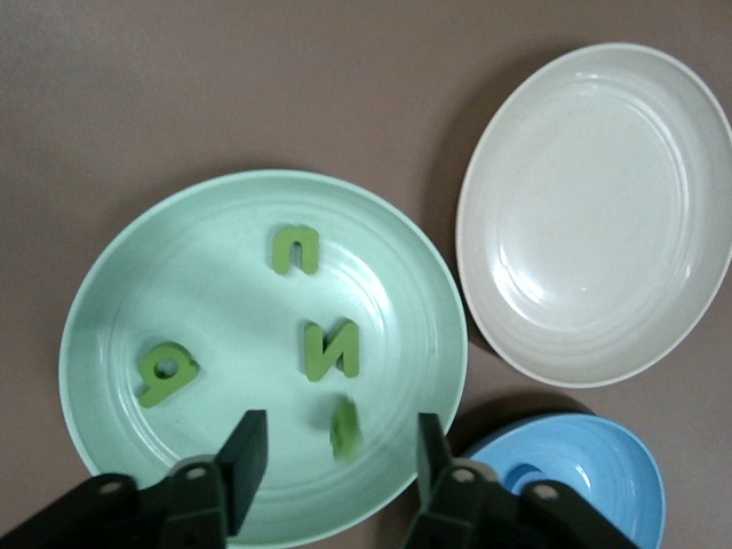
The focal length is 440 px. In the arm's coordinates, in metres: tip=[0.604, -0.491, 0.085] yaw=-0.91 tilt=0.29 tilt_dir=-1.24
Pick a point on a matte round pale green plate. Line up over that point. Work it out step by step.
Matte round pale green plate: pixel (104, 310)
Going straight down, the gripper lands at: (311, 371)
Offset right in the image ≈ -0.094 m
Offset up in the image ≈ 0.042 m
Image right, in the arm's axes = (cos(yaw), sin(yaw)) = (cos(-0.91), sin(-0.91)) = (0.614, -0.790)
Image up, in the arm's axes = (-sin(yaw), cos(yaw)) = (0.790, 0.614)
Move = offset right × image right + offset up × image up = -0.094 × (0.614, -0.790) + 0.042 × (0.790, 0.614) = (-0.025, 0.100) m
Goal = tip + move = (0.604, -0.491) + (-0.025, 0.100) = (0.579, -0.391) m
Length of the move = √((-0.025)² + 0.100²) = 0.103 m
Lined up before the move (within 0.02 m)? 0.103 ≥ 0.02, so no
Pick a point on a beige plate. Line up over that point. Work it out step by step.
Beige plate: pixel (595, 211)
Going straight down, the gripper lands at: (311, 371)
Offset right in the image ≈ 0.185 m
Offset up in the image ≈ 0.079 m
Image right, in the arm's axes = (cos(yaw), sin(yaw)) = (cos(-0.91), sin(-0.91)) = (0.614, -0.790)
Image up, in the arm's axes = (-sin(yaw), cos(yaw)) = (0.790, 0.614)
Move = offset right × image right + offset up × image up = 0.185 × (0.614, -0.790) + 0.079 × (0.790, 0.614) = (0.176, -0.098) m
Goal = tip + move = (0.604, -0.491) + (0.176, -0.098) = (0.780, -0.589) m
Length of the move = √(0.176² + (-0.098)²) = 0.201 m
Lined up before the move (within 0.02 m)? 0.201 ≥ 0.02, so no
